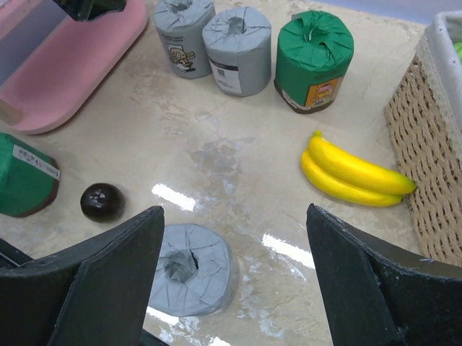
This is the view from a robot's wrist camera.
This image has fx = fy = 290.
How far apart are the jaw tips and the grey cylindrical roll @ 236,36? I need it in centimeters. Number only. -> 37.3
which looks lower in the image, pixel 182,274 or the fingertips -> pixel 182,274
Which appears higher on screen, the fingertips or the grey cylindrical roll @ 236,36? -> the grey cylindrical roll @ 236,36
